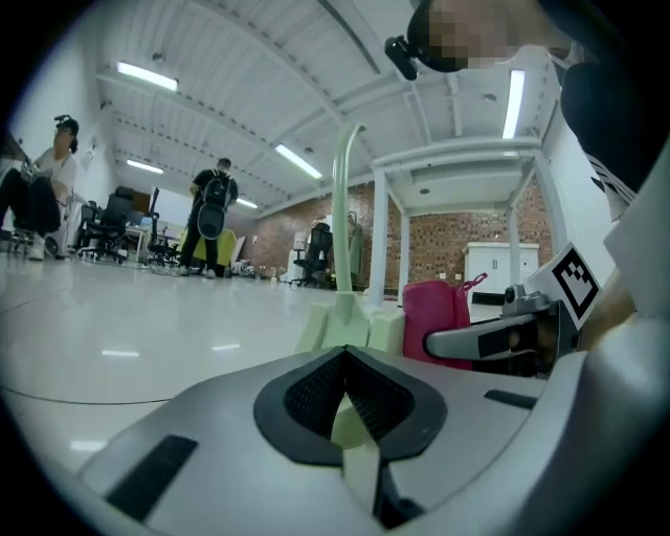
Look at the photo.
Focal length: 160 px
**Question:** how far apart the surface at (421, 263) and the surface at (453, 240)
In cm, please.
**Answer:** The surface at (421, 263) and the surface at (453, 240) sit about 67.4 cm from each other.

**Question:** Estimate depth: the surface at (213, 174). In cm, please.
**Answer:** The camera sees the surface at (213, 174) at a depth of 146.9 cm.

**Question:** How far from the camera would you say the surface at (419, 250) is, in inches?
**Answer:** From where the picture was taken, the surface at (419, 250) is about 101.9 in away.

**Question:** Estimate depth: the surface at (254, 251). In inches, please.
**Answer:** The depth of the surface at (254, 251) is 231.1 in.

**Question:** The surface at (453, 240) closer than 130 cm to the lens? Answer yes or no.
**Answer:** no

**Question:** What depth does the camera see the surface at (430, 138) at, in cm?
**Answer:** The distance from the camera to the surface at (430, 138) is 205.9 cm.

